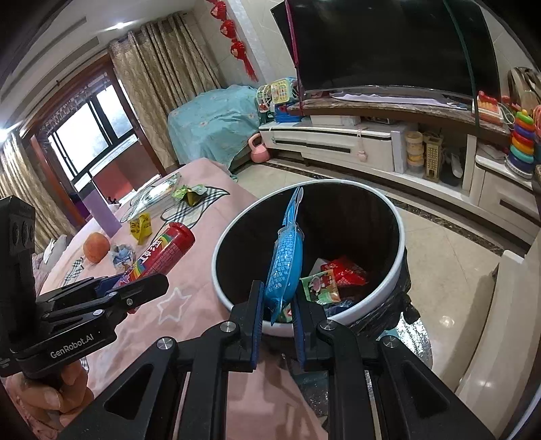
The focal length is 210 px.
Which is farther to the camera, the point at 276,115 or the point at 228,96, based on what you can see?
the point at 228,96

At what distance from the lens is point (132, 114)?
178.9 centimetres

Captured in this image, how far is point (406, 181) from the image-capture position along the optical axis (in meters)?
0.828

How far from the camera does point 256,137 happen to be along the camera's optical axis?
5.512 feet

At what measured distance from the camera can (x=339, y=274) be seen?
27.4cm

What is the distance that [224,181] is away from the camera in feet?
1.569

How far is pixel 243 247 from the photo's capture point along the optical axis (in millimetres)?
267

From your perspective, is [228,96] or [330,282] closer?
[330,282]

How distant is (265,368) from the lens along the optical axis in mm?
159

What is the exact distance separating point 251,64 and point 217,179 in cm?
167.7

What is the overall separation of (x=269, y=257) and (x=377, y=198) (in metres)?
0.169

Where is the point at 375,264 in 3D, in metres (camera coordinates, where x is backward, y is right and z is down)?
(-0.251, 0.133, 0.042)

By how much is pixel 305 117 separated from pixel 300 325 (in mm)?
1484

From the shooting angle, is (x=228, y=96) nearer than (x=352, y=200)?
No

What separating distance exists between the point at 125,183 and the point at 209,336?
166.50 inches

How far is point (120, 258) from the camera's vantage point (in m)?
0.324

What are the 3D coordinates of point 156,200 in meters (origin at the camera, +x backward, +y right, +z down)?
(-0.484, -0.314, -0.085)
